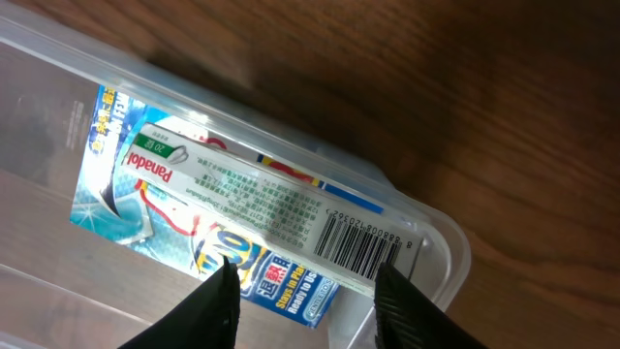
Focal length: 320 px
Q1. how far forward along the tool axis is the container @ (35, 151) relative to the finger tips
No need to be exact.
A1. 13 centimetres.

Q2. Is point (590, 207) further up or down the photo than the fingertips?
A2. Up.

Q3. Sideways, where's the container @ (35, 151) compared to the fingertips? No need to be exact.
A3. Left: 19 centimetres.

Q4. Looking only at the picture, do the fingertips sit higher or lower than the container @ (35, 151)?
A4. Lower.

